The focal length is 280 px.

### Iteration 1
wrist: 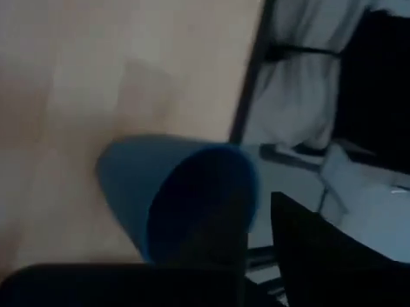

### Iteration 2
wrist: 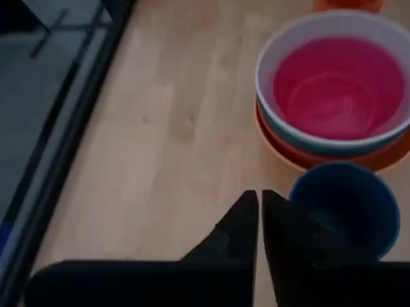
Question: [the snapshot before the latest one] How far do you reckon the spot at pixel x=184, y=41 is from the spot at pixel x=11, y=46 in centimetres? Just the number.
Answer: 13.2

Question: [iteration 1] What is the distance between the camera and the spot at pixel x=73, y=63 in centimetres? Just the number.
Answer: 20.6

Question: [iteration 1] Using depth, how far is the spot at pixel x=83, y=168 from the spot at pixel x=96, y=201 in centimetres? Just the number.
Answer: 2.9

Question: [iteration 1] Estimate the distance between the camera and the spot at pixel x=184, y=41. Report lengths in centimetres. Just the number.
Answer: 26.1

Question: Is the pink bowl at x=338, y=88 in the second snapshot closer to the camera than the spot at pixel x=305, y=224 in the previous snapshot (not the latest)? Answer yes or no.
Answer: No.

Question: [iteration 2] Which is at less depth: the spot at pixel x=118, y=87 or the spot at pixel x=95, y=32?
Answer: spot at pixel x=118, y=87

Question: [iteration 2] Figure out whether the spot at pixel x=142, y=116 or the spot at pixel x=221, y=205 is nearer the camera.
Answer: spot at pixel x=221, y=205

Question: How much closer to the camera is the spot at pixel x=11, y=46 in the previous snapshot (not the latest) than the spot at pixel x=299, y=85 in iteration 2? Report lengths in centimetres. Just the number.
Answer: 14.7

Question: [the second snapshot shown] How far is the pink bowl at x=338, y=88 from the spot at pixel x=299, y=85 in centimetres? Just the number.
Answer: 4.6

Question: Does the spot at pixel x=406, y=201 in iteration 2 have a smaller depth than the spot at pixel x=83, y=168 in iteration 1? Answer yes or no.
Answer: No.

